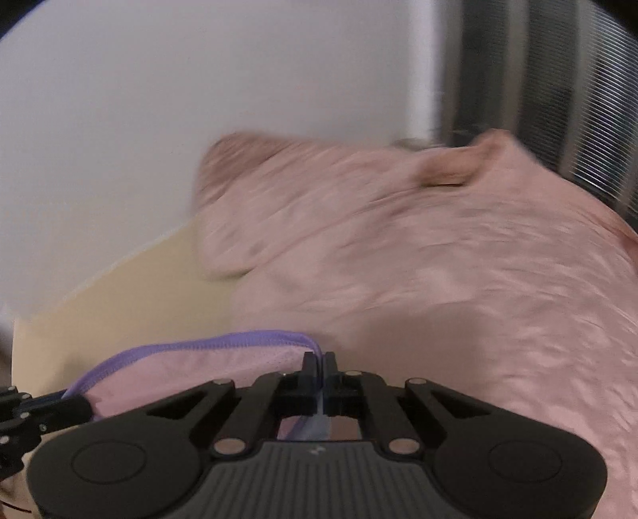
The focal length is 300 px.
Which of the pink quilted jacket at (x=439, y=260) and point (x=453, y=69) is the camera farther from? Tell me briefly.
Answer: point (x=453, y=69)
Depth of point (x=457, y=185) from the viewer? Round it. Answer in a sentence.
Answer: Its depth is about 16 in.
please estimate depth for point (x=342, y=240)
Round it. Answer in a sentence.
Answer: Point (x=342, y=240) sits about 12 in away.
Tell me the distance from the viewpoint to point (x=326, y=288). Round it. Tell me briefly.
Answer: 10 in, roughly.
